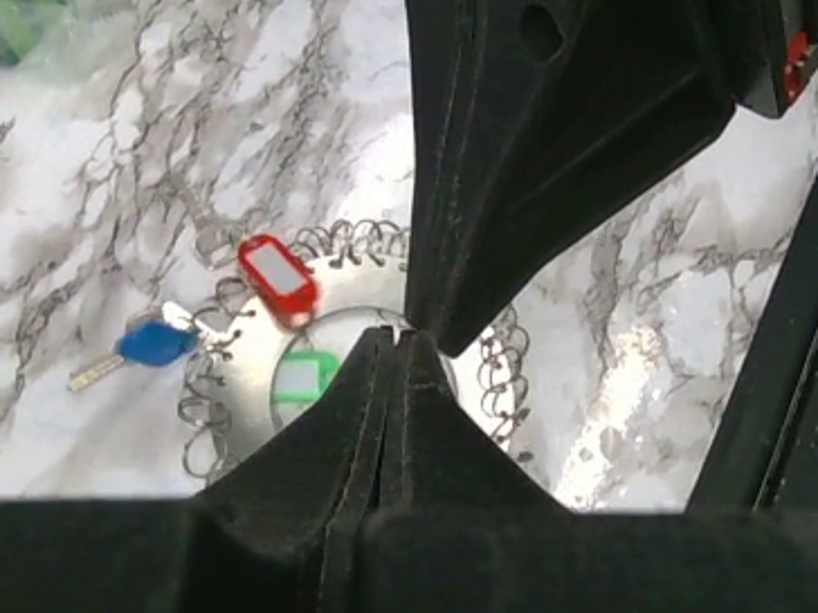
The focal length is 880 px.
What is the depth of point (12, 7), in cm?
39.6
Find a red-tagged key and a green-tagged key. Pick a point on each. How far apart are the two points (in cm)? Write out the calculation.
Red-tagged key: at (277, 279), depth ~ 42.3 cm
Green-tagged key: at (300, 371), depth ~ 41.0 cm
Offset across the image ~ 4.4 cm
Depth offset = 42.3 - 41.0 = 1.3 cm
Straight-line distance = sqrt(offset across the image**2 + depth offset**2) = sqrt(4.4**2 + 1.3**2) = 4.6 cm
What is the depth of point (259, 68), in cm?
45.9
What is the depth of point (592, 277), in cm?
44.9
